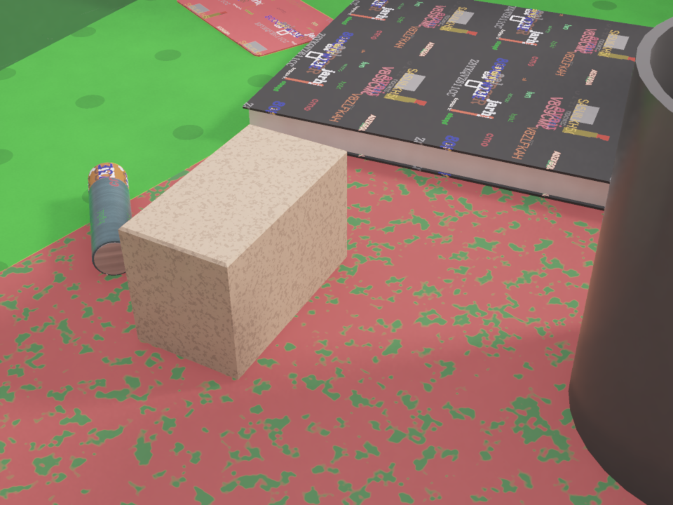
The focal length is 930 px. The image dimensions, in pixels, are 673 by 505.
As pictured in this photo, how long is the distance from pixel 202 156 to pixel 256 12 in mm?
141

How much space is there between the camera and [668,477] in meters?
0.223

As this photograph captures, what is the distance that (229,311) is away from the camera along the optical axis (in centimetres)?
25.2

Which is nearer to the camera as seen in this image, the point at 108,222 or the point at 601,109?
the point at 108,222

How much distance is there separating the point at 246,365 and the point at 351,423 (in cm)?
3.7

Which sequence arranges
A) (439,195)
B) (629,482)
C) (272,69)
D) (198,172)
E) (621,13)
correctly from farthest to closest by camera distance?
(621,13) > (272,69) > (439,195) > (198,172) > (629,482)

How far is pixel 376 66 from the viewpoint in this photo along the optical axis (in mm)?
402

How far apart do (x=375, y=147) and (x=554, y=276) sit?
94 mm

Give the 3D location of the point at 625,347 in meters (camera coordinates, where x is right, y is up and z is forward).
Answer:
(0.068, -0.022, 0.219)

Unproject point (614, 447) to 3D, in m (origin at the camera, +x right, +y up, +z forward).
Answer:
(0.070, -0.049, 0.234)

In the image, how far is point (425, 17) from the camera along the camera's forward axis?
444mm

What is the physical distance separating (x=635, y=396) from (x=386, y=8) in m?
0.282

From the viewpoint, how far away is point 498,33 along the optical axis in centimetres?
42.9

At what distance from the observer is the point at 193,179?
27.6 centimetres

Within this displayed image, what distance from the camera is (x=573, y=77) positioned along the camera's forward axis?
393 mm

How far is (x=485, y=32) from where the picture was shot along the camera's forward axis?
16.92 inches

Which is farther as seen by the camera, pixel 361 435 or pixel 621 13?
pixel 621 13
